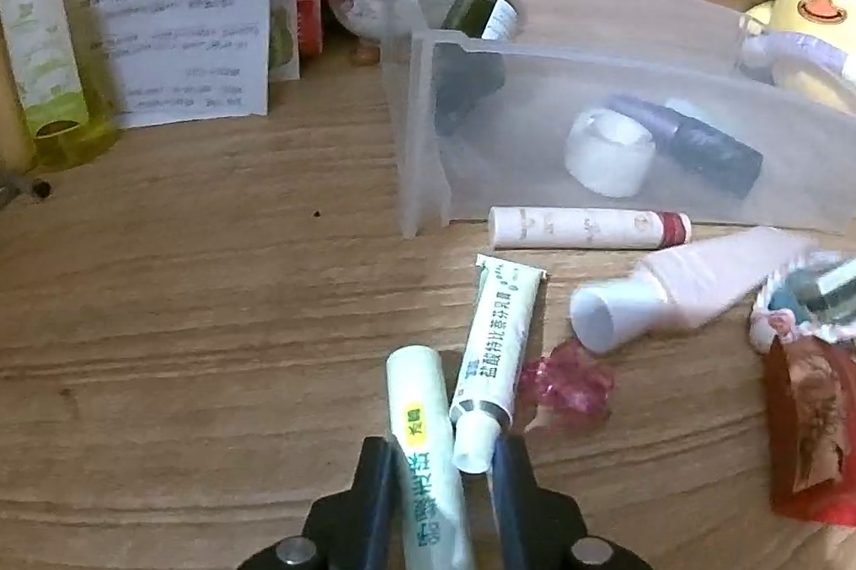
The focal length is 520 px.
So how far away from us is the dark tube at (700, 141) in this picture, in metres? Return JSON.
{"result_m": 0.176}
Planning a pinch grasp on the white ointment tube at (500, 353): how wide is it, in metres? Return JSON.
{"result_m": 0.016}
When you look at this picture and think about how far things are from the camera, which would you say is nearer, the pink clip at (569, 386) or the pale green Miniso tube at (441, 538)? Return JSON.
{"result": "pale green Miniso tube"}
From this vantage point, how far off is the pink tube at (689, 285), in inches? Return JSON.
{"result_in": 6.5}
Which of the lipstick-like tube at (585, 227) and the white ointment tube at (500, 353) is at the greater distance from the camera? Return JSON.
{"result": "lipstick-like tube"}
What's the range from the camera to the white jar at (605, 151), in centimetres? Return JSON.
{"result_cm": 17.6}
